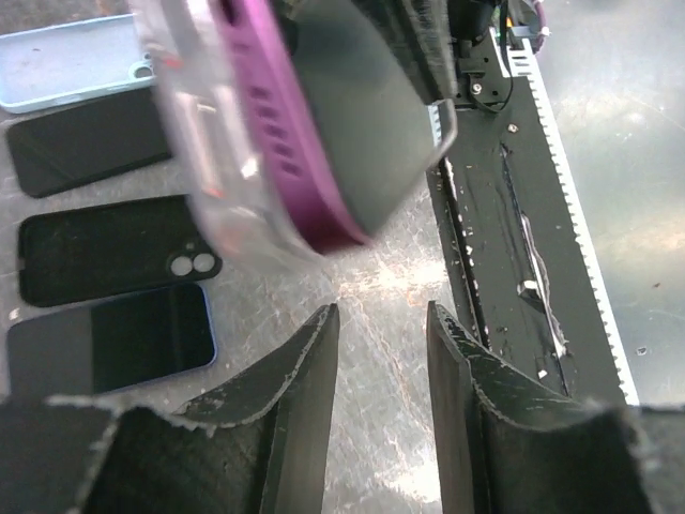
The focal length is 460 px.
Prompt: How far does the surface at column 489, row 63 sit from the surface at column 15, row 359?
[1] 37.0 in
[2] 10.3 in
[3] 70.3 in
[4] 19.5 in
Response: [4]

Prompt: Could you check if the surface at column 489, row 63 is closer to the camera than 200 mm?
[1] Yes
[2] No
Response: [2]

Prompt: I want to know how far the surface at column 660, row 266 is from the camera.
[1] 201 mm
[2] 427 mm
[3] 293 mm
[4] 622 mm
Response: [2]

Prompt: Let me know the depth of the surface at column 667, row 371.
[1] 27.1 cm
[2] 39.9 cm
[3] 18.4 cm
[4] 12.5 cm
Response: [2]

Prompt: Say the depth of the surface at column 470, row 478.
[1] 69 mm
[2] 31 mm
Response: [1]

